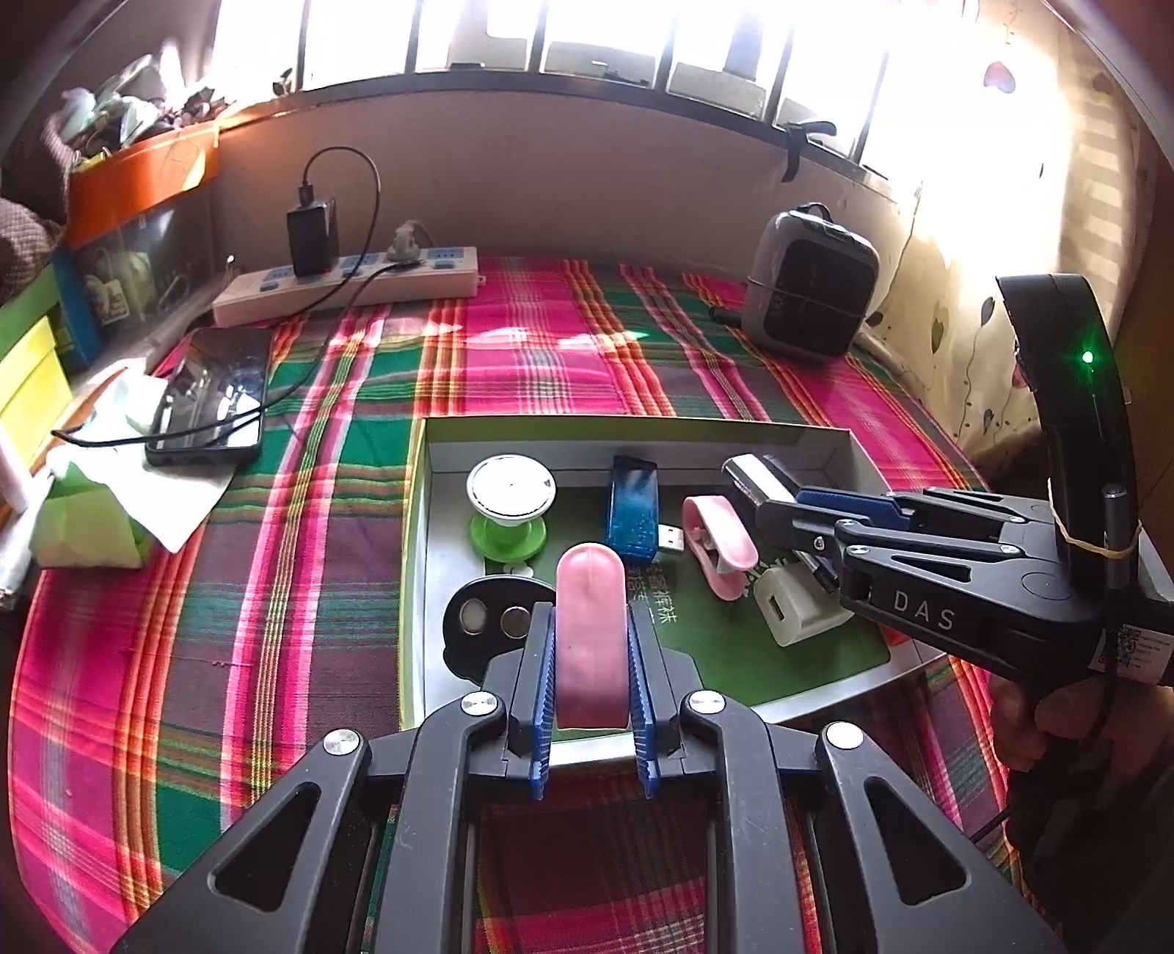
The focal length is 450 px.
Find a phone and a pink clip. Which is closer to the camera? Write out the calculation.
Phone: pixel (218, 379), depth ≈ 21.6 cm
Pink clip: pixel (715, 531), depth ≈ 18.6 cm
Compare the depths: 18.6 < 21.6
Closer: pink clip
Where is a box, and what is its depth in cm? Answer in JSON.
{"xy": [731, 647], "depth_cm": 17.7}
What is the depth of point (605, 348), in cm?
32.5
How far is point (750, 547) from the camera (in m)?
0.182
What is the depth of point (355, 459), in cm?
21.3
